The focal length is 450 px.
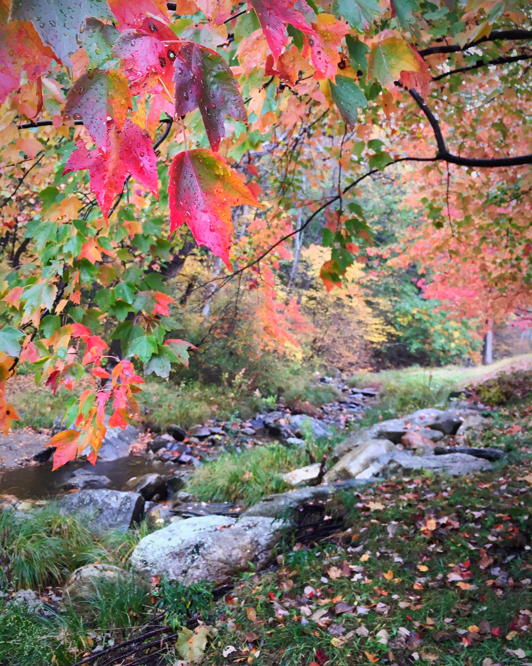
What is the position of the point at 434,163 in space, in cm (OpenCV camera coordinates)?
(167, -168, 441)

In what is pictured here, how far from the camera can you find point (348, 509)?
3795mm

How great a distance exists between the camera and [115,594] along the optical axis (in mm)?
2947

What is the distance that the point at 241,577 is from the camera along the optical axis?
318 cm

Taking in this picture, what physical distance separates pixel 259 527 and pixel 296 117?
3.04 meters

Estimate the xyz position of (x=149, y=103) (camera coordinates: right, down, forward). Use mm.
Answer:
(-352, -692, 1347)

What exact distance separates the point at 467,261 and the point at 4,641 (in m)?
7.64

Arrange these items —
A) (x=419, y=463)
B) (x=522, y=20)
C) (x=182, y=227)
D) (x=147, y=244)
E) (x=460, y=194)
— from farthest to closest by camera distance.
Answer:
(x=182, y=227) → (x=419, y=463) → (x=460, y=194) → (x=522, y=20) → (x=147, y=244)

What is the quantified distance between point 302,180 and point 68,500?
4265mm

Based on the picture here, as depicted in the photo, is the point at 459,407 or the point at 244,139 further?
the point at 459,407

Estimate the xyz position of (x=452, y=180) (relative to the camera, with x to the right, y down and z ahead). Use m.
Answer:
(3.04, -2.47, 7.26)

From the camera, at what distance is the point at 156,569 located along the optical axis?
3281 mm

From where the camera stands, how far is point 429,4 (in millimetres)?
2459

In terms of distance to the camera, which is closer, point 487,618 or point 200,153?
point 200,153

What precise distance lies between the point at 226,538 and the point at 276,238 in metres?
4.77

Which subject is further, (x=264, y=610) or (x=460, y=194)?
(x=460, y=194)

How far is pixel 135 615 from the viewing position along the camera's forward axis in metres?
2.86

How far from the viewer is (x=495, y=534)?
3021 mm

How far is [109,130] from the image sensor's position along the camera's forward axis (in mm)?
774

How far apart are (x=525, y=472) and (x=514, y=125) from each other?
424cm

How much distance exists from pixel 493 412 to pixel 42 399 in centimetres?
869

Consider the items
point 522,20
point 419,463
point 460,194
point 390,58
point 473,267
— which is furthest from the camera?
point 473,267

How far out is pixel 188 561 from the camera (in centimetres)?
328
